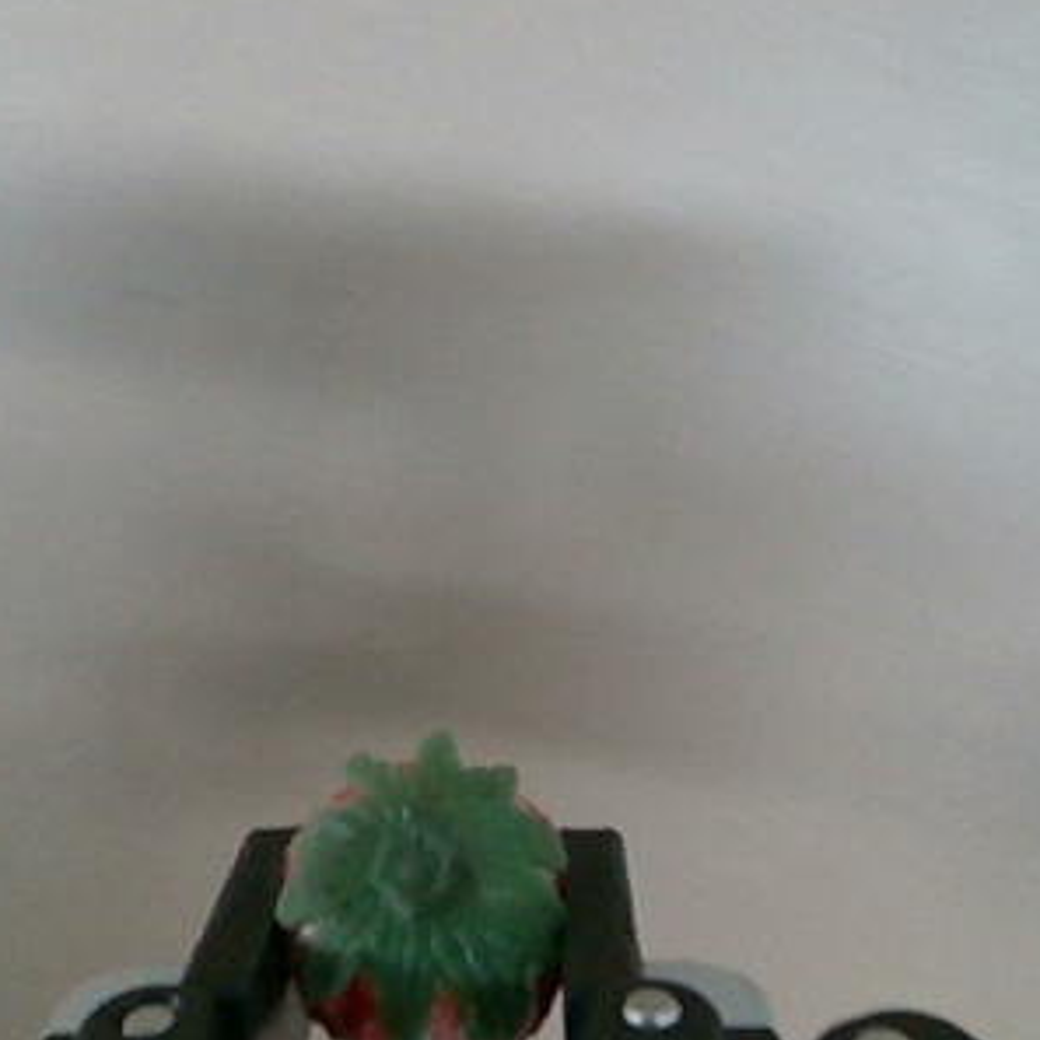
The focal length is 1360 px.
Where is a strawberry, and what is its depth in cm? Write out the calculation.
Pixel: (421, 961)
Edge pixels: (294, 955), (566, 865)
Apparent size = √((566 - 294)² + (955 - 865)²) = 287 px
Real size ≈ 2.9 cm
Depth = focal length × real size / apparent size = 1360 × 2.9 / 287 = 13.7 cm
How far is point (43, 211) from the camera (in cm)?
27.0
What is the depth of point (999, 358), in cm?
25.0
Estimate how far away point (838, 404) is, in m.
0.25
